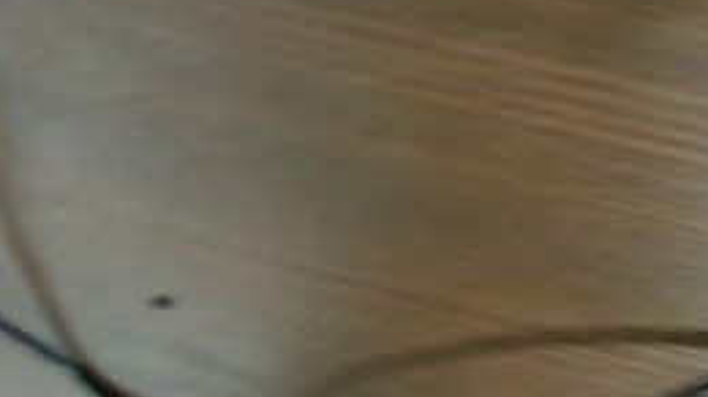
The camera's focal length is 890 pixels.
Question: Point (567, 104) — depth? Reply in plain English.
Answer: Point (567, 104) appears at a camera distance of 12.7 centimetres.

Question: What's the front-to-back distance from point (646, 126) to point (186, 134), relative to the camera? Reply in plain English.
Answer: Point (186, 134) is farther from the camera than point (646, 126) by 3.6 centimetres.

Question: what is distance of point (439, 63) to the camera
Reply in plain English.
Answer: Relative to the camera, point (439, 63) sits at a depth of 13.1 centimetres.

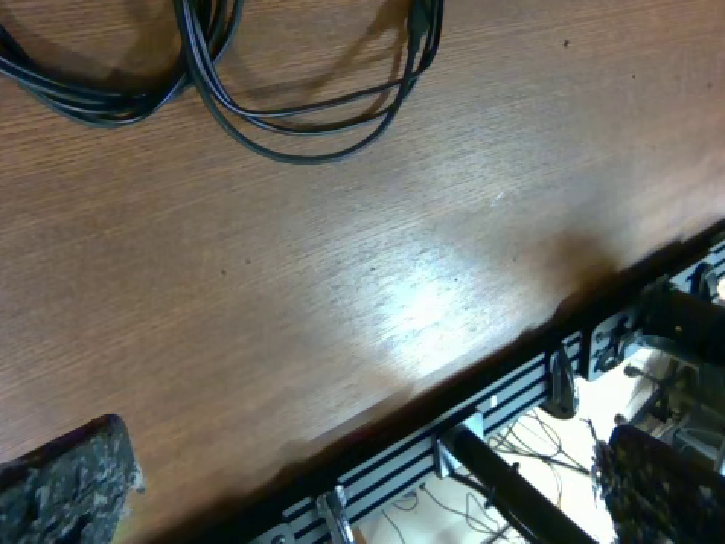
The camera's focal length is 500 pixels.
Question: Point (250, 479) — depth? Reply in plain English.
Answer: Point (250, 479) appears at a camera distance of 32.8 centimetres.

Question: What's the front-to-back distance from point (175, 179) to point (354, 172), relative to the camera? Reply in plain English.
Answer: Point (354, 172) is farther from the camera than point (175, 179) by 4.8 centimetres.

Question: what is distance of point (256, 246) to the camera
Reply in plain English.
Answer: Relative to the camera, point (256, 246) sits at a depth of 27.2 centimetres.

